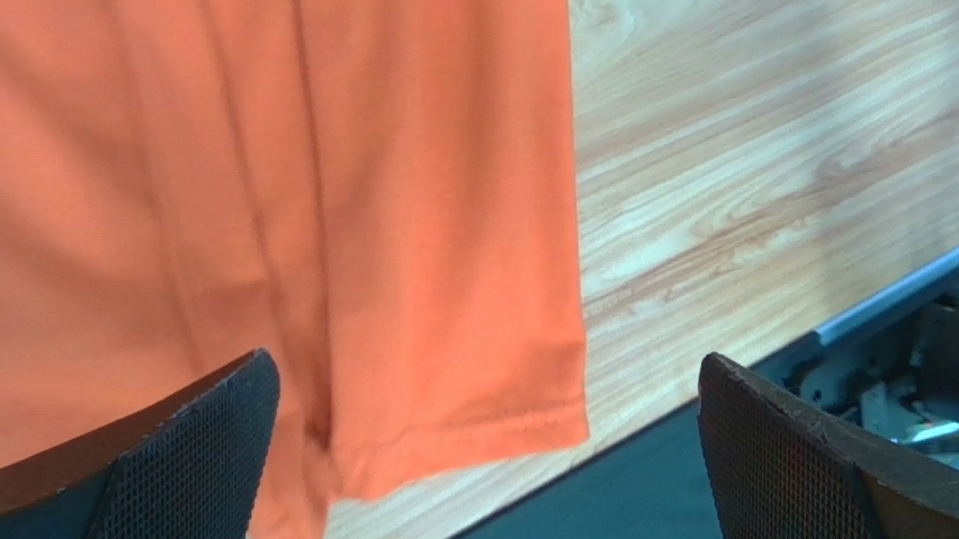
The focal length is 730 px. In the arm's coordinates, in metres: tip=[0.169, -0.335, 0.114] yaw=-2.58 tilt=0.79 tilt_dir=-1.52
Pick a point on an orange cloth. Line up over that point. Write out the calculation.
Orange cloth: pixel (191, 79)
Going straight down, the gripper lands at: (345, 276)
Offset right in the image ≈ -0.044 m
Offset up in the image ≈ 0.062 m
Image right, in the arm's axes = (cos(yaw), sin(yaw)) = (cos(-2.58), sin(-2.58)) = (-0.846, -0.533)
Image up, in the arm's axes = (-sin(yaw), cos(yaw)) = (0.533, -0.846)
Move = offset right · image right + offset up · image up = -0.044 · (-0.846, -0.533) + 0.062 · (0.533, -0.846) = (0.070, -0.029) m
Goal = tip + move = (0.169, -0.335) + (0.070, -0.029) = (0.239, -0.364) m
Length of the move = √(0.070² + (-0.029)²) = 0.076 m
Lined up already (within 0.02 m)? 0.076 ≥ 0.02, so no
